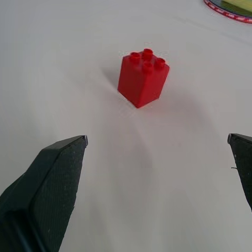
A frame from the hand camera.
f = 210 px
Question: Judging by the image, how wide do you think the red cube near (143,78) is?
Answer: 4.4 centimetres

